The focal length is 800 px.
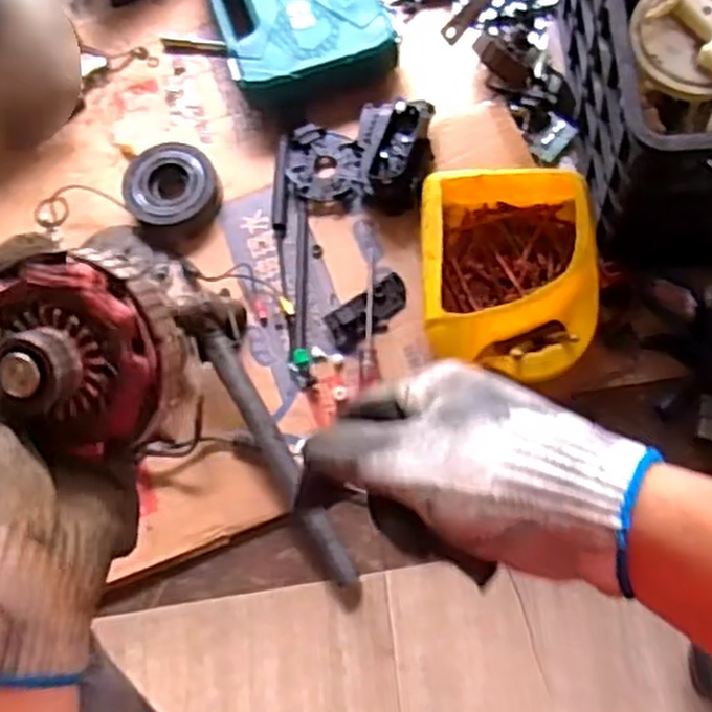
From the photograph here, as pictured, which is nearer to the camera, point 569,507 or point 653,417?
point 569,507

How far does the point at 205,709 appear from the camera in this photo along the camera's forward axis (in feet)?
2.727

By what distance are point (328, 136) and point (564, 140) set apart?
0.943 feet

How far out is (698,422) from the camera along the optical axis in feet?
2.690

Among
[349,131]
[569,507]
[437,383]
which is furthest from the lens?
[349,131]

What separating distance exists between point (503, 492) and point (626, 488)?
44 millimetres

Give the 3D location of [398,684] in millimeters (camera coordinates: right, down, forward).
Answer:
(46, 321, 811)

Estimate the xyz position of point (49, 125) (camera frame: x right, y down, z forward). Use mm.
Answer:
(-375, -291, 1056)

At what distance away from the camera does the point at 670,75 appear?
67.6 cm

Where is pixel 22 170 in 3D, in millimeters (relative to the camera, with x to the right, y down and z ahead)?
(-402, -231, 1049)

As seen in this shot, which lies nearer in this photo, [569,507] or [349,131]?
[569,507]

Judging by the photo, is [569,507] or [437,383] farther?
[437,383]

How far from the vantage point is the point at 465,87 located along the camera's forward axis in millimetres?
980

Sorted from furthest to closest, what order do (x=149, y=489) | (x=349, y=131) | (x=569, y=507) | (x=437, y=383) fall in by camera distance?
1. (x=349, y=131)
2. (x=149, y=489)
3. (x=437, y=383)
4. (x=569, y=507)

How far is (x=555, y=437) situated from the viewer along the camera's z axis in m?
0.292

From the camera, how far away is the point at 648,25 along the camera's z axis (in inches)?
26.92

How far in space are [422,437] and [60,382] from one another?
5.04 inches

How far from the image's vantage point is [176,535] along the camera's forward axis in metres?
0.892

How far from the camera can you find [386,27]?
0.947m

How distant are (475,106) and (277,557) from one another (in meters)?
0.570

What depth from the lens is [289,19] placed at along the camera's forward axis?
3.162 feet

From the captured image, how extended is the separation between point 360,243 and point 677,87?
1.286 ft

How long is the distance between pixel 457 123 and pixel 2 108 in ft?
1.876
